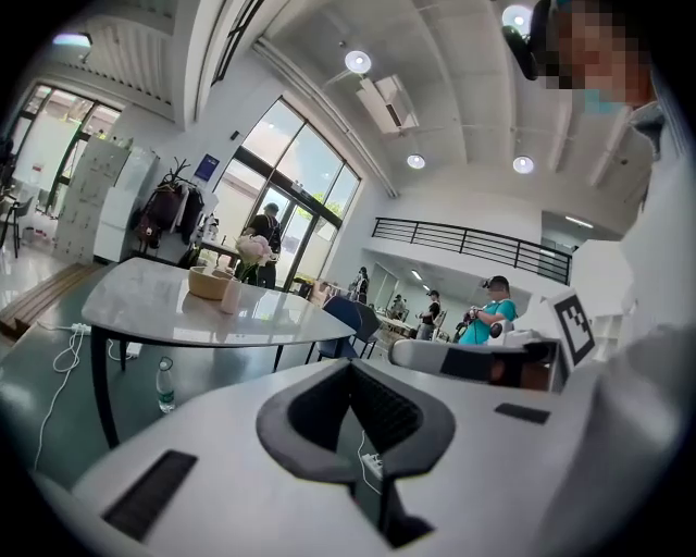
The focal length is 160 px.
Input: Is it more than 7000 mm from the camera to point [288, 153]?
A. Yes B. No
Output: B.
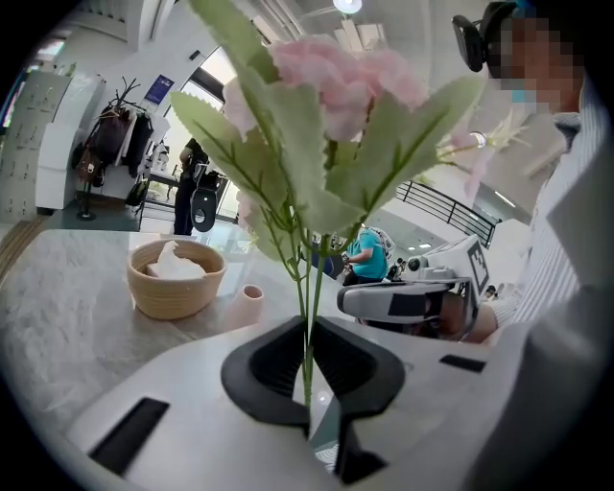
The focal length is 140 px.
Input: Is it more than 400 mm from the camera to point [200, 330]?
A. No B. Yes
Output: A.
